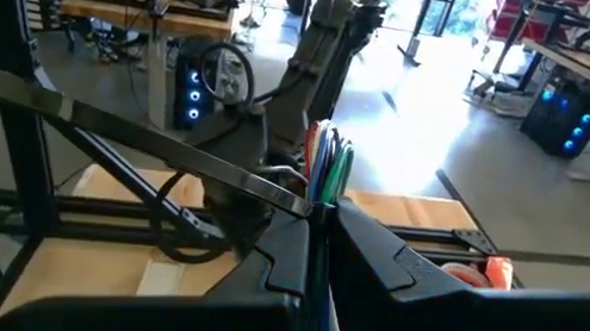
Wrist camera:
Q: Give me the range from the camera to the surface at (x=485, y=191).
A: ~6.9 feet
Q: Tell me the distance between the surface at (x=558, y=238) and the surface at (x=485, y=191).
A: ~1.3 feet
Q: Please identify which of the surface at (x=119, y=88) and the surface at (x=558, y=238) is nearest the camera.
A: the surface at (x=558, y=238)
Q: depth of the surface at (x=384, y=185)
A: ~6.5 feet
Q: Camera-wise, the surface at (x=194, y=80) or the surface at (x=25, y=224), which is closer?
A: the surface at (x=25, y=224)
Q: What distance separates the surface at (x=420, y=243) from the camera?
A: ~2.2 feet
